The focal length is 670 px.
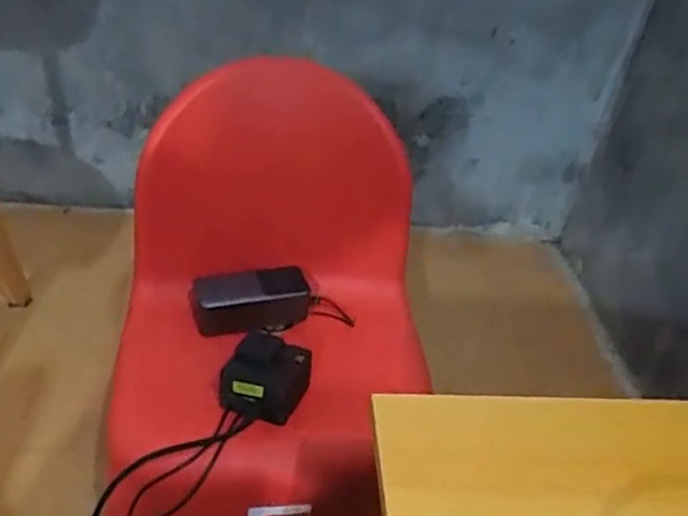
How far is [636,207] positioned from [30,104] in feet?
3.706

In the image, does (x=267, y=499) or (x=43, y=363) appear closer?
(x=267, y=499)

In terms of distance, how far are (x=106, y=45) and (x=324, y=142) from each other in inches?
27.33

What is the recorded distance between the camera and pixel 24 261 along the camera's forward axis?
1.231 m

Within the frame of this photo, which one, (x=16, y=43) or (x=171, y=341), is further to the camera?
(x=16, y=43)

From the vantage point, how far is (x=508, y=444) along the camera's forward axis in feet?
1.421

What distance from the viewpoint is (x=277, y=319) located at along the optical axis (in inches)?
31.22

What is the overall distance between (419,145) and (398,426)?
107.8cm

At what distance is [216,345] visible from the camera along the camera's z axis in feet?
2.531

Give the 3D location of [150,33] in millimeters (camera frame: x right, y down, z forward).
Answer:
(-338, -391, 1175)

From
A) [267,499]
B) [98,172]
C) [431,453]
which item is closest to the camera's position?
[431,453]

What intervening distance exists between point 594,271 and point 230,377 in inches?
36.75

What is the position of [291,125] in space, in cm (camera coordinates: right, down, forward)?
(-5.8, -14.6, 73.9)

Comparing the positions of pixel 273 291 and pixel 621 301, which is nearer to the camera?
pixel 273 291

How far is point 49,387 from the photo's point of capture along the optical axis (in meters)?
1.090

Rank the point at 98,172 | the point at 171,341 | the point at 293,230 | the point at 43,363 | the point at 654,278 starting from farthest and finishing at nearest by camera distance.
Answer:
the point at 98,172
the point at 654,278
the point at 43,363
the point at 293,230
the point at 171,341

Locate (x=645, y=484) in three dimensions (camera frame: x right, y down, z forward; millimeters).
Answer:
(194, 145, 428)

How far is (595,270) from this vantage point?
135.3 cm

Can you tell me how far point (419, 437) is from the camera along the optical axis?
430mm

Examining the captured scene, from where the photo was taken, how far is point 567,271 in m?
1.421

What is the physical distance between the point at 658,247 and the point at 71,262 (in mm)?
1087

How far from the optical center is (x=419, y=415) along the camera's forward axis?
0.447 m

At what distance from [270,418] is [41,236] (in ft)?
2.722
